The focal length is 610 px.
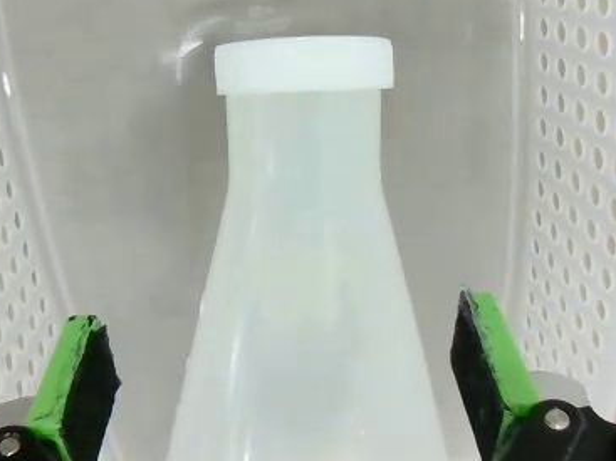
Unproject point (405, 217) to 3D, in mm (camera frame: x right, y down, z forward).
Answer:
(37, -5, 229)

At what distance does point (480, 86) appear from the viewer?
0.210m

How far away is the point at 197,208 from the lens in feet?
0.722

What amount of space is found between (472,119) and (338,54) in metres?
0.088

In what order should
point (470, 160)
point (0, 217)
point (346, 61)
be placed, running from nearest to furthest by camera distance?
point (346, 61), point (0, 217), point (470, 160)

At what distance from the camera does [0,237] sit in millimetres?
188

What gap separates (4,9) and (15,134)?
4.5 cm

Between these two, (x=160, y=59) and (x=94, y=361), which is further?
(x=160, y=59)

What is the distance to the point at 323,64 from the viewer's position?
14.5cm

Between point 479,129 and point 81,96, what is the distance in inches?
5.66

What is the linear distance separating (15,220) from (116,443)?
0.406 ft

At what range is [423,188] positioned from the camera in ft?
0.738

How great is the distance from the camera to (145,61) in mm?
195

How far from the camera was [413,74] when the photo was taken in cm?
20.6

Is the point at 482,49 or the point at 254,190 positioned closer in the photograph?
the point at 254,190

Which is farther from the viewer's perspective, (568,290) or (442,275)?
(442,275)

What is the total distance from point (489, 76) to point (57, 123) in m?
0.156

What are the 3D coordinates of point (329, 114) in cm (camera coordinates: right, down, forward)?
(0.6, -2.9, 15.1)

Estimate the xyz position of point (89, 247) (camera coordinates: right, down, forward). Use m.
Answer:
(-0.083, 0.007, 0.222)

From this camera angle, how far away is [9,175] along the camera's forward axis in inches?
7.70

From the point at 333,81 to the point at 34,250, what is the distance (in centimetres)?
13.4

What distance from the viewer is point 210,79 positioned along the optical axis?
0.200m

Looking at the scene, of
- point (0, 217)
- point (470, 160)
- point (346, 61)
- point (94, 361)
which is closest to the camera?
point (94, 361)
